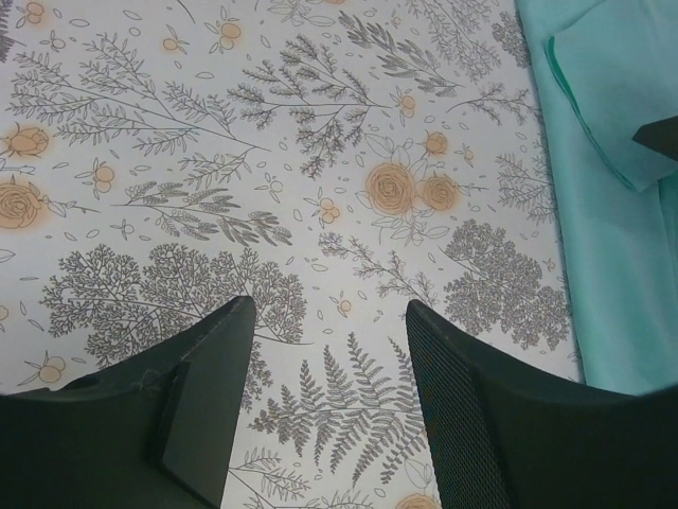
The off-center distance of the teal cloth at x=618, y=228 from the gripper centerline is 0.25 m right.
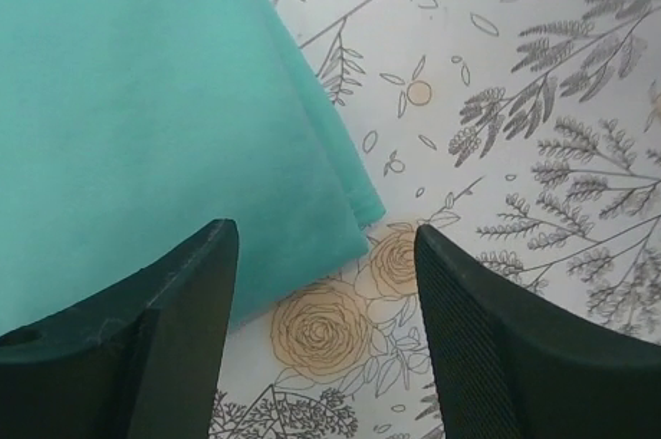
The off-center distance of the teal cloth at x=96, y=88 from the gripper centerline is 0.07 m left.
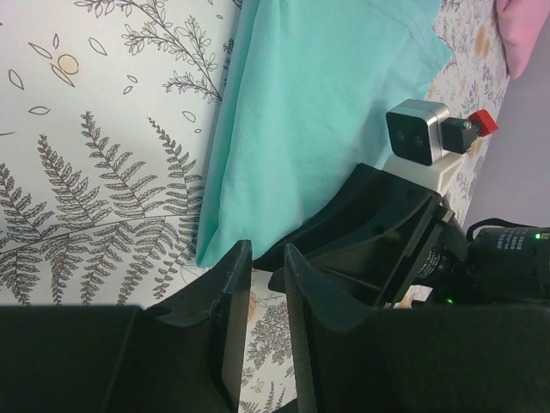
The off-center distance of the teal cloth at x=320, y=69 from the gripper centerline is 0.03 m right.
